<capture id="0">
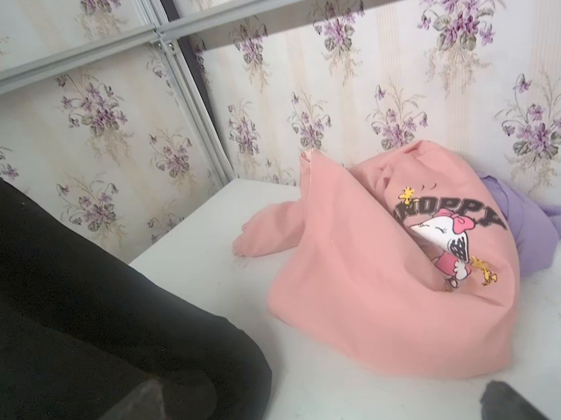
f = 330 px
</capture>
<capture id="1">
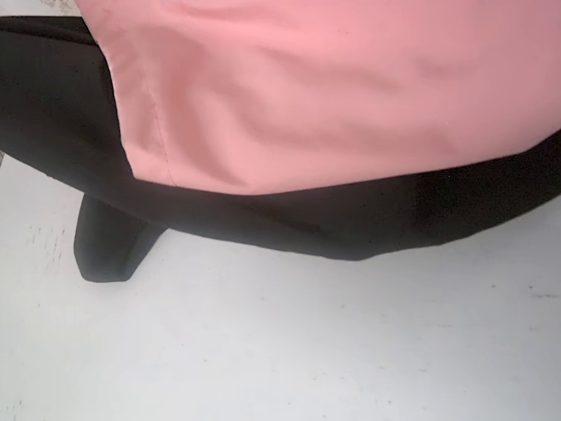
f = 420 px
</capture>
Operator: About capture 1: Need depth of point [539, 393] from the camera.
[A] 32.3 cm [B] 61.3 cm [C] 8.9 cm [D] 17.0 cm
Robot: [D]
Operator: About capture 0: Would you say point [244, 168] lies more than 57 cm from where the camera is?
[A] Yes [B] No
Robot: [A]
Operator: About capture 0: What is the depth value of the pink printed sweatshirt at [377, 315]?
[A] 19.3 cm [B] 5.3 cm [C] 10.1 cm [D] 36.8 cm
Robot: [D]
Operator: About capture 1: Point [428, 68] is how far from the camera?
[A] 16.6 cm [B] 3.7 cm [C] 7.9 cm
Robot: [A]
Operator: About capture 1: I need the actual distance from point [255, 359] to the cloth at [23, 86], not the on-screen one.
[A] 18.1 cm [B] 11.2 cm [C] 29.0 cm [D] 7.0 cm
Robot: [A]
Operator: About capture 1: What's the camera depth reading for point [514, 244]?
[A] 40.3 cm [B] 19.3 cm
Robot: [B]
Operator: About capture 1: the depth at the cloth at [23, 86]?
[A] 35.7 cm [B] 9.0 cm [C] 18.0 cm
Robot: [C]
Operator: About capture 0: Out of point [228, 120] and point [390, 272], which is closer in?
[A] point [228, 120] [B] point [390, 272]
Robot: [B]
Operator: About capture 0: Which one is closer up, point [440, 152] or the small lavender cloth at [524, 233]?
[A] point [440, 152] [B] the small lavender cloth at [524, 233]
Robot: [B]
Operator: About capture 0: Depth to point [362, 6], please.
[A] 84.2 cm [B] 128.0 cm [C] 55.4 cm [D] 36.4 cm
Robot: [C]
